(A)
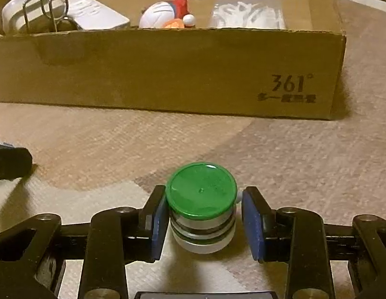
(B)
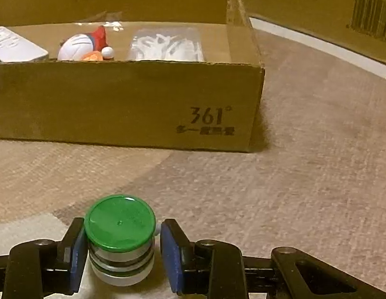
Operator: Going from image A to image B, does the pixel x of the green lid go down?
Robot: yes
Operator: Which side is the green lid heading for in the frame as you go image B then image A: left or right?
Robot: right
